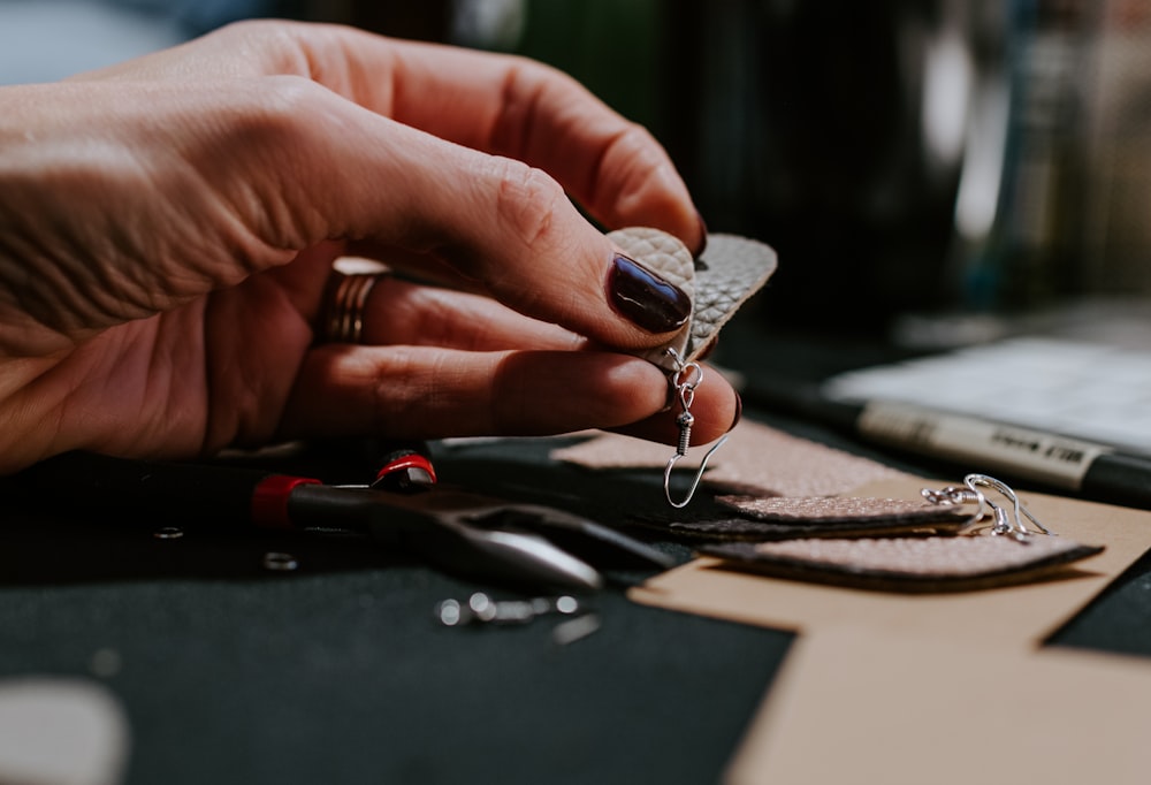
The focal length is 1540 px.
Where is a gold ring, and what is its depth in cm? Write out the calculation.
Pixel: (348, 305)
Edge pixels: (335, 342), (359, 273)
Size in pixels = sqrt((359 - 335)^2 + (342 - 273)^2) = 73 px
True size ≈ 1.4 cm
Distance from the camera = focal length * true size / size in pixels = 1540 * 1.4 / 73 = 29.5 cm
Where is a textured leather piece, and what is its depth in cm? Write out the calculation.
Pixel: (908, 559)
Edge pixels: (701, 549), (1102, 549)
Size in pixels = 1102 - 701 = 401 px
True size ≈ 5.3 cm
Distance from the camera = focal length * true size / size in pixels = 1540 * 5.3 / 401 = 20.4 cm
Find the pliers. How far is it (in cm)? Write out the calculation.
Pixel: (364, 513)
Edge pixels: (23, 472), (668, 559)
Size in pixels = sqrt((668 - 23)^2 + (559 - 472)^2) = 651 px
True size ≈ 9.0 cm
Distance from the camera = focal length * true size / size in pixels = 1540 * 9.0 / 651 = 21.3 cm
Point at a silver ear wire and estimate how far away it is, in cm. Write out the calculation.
Pixel: (685, 424)
Edge pixels: (678, 352), (684, 507)
Size in pixels = sqrt((684 - 678)^2 + (507 - 352)^2) = 155 px
True size ≈ 2.4 cm
Distance from the camera = focal length * true size / size in pixels = 1540 * 2.4 / 155 = 23.8 cm
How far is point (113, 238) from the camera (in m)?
0.22
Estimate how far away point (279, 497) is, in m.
0.21
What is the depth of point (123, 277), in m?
0.23
